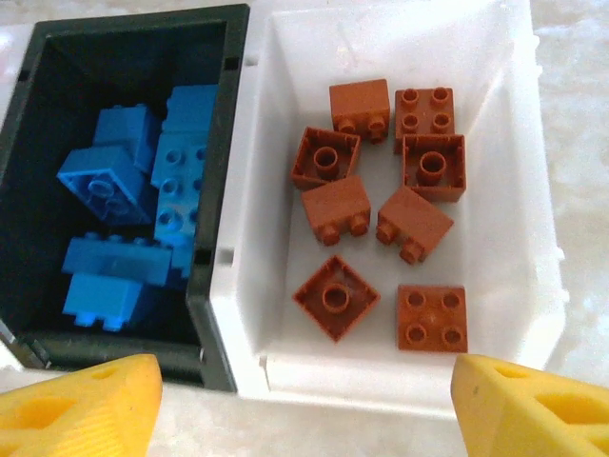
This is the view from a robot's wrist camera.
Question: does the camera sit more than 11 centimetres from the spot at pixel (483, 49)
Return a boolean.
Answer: True

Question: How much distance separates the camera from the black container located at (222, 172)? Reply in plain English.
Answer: The black container located at (222, 172) sits about 15.3 centimetres away.

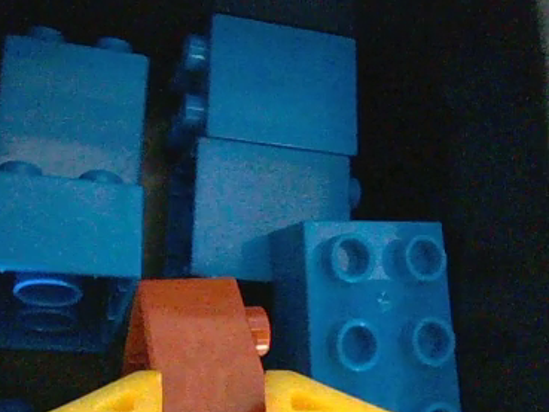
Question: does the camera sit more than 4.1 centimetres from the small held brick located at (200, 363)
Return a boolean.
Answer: True

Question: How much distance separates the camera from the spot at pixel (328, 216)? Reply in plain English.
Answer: The spot at pixel (328, 216) sits about 13.9 centimetres away.

